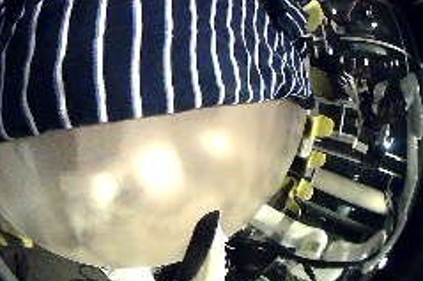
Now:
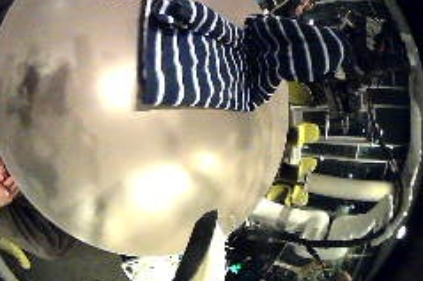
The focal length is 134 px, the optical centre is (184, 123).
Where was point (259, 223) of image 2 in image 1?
[258, 229]
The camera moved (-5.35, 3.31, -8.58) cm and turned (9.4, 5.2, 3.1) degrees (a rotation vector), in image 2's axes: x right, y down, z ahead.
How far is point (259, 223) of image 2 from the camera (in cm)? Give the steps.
Same point in image 1: (258, 229)
Lens distortion: too large to triangulate
Estimated depth ≈ 42.4 cm
